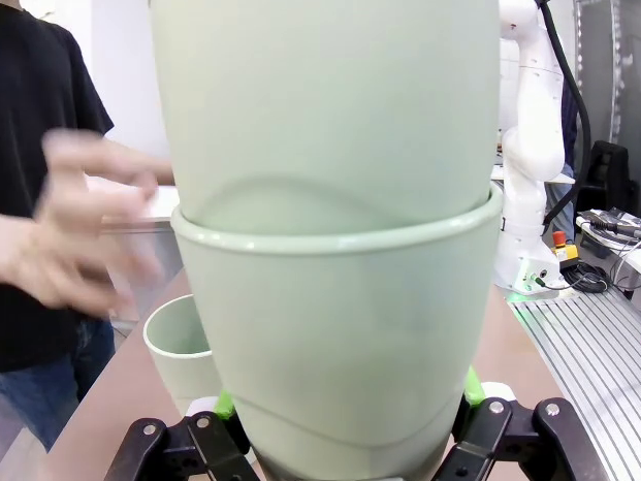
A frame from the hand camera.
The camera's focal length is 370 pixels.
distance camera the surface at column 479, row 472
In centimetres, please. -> 6.7 centimetres
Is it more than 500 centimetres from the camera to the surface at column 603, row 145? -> No
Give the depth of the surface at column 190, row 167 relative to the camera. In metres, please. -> 0.063 metres
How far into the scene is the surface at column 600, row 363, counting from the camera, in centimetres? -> 58.2 centimetres
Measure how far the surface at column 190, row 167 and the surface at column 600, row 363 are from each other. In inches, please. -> 32.7 inches
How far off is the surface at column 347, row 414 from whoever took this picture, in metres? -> 0.075 metres
